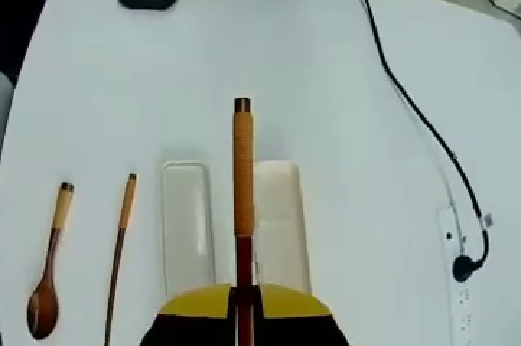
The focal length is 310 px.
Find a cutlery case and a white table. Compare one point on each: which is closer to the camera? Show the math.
Cutlery case: at (186, 224), depth ≈ 31.2 cm
White table: at (195, 72), depth ≈ 38.4 cm
Compare the depths: 31.2 < 38.4
Closer to the camera: cutlery case
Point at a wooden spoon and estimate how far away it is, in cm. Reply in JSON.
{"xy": [46, 273], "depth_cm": 26.6}
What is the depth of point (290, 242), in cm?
30.1
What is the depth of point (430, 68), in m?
0.438
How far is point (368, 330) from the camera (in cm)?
28.1
